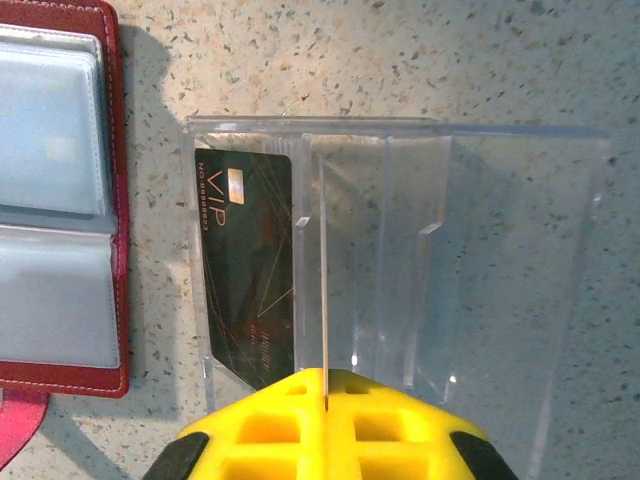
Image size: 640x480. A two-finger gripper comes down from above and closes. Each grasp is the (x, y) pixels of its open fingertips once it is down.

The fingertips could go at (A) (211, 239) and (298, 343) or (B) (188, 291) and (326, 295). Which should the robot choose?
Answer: B

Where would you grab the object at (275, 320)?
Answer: [[176, 262], [334, 264]]

